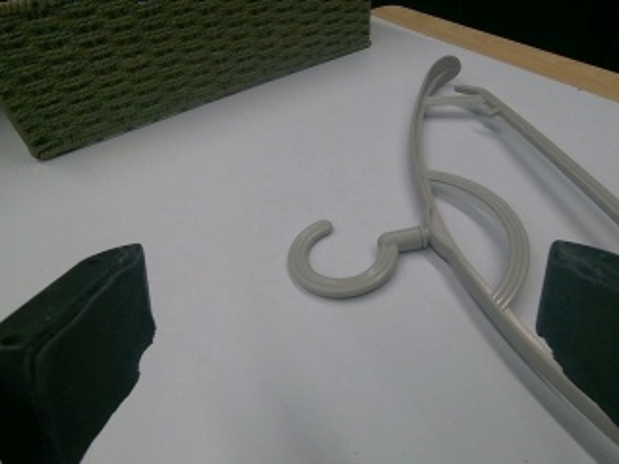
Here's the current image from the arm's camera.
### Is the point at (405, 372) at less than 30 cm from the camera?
Yes.

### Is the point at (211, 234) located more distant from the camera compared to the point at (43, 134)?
No.

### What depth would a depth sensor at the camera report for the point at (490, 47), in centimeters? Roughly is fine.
51 cm.

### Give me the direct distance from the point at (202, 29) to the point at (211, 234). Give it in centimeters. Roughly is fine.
22 cm.

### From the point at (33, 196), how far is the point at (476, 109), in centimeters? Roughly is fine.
38 cm.

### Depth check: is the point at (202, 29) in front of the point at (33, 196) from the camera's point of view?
No.

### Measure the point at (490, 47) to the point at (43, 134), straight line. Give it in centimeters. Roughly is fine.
49 cm.

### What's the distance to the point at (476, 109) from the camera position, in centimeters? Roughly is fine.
37 cm.

